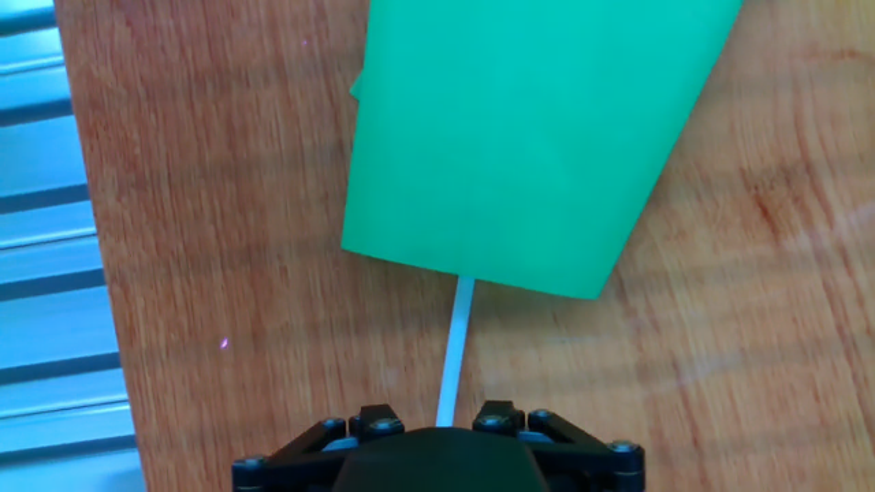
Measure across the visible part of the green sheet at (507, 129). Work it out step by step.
Actual size ≈ 13.1 cm
Opposite edges: (359, 111), (670, 150)
Size in pixels = √((670 − 359)² + (150 − 111)²) = 313 px
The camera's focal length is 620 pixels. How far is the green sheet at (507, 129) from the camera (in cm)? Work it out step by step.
Distance from the camera = focal length × actual size / size in pixels = 620 × 13.1 / 313 = 25.9 cm
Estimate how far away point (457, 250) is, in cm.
25.5
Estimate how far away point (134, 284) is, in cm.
28.8
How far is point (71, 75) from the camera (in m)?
0.282
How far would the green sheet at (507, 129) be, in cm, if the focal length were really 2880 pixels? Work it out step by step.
Distance from the camera = focal length × actual size / size in pixels = 2880 × 13.1 / 313 = 120.5 cm
